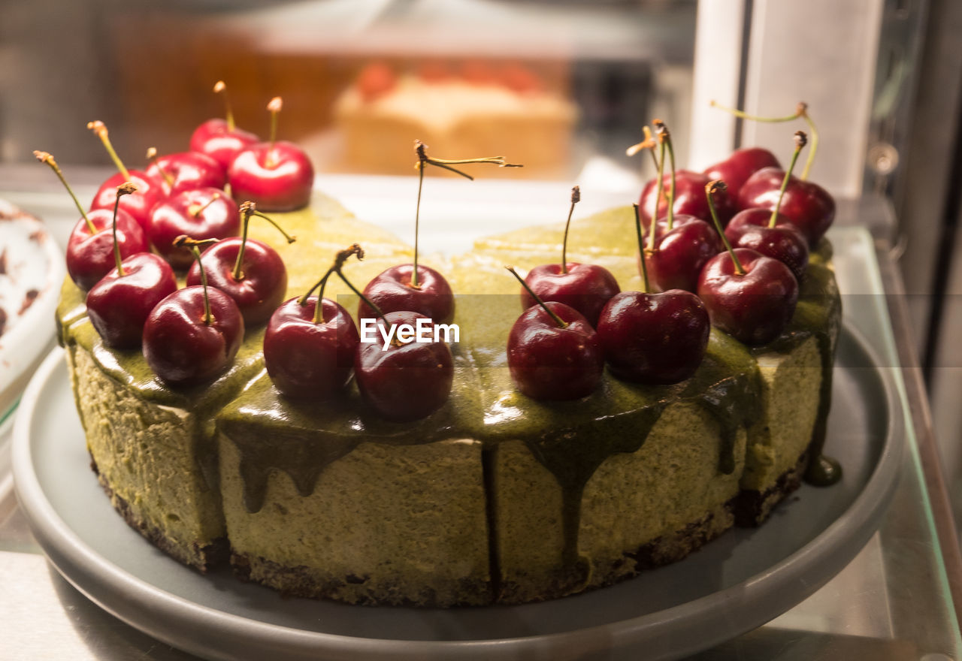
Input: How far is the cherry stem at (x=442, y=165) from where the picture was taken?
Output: 44.3 centimetres
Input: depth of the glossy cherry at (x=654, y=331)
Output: 43.5 centimetres
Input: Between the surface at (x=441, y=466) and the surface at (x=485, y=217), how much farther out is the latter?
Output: 21.3 centimetres
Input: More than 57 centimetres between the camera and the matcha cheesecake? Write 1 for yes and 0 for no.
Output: 0
